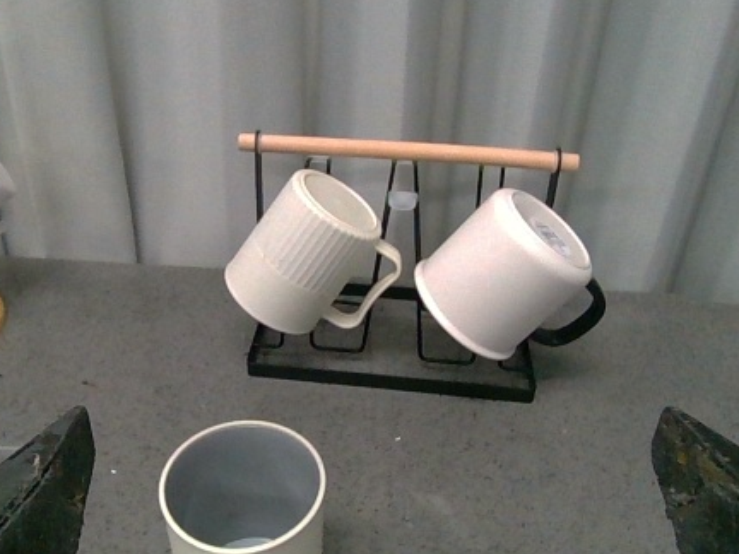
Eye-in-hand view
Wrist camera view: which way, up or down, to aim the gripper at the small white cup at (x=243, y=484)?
It's down.

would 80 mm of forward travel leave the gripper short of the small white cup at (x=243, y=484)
Yep.

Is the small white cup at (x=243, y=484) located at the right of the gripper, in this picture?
Nope.

